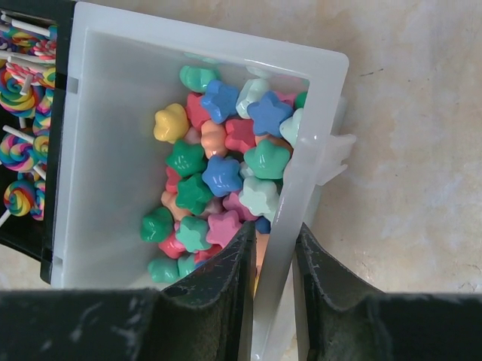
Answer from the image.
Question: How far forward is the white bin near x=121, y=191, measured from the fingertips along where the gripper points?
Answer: 3.3 cm

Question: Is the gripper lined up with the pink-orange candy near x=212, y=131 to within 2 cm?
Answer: no

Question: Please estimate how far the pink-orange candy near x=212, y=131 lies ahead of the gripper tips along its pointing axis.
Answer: 5.9 cm

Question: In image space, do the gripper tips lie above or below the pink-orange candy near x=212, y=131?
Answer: below

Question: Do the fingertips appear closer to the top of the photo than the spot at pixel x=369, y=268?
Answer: yes

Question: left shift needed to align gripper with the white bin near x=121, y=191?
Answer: yes

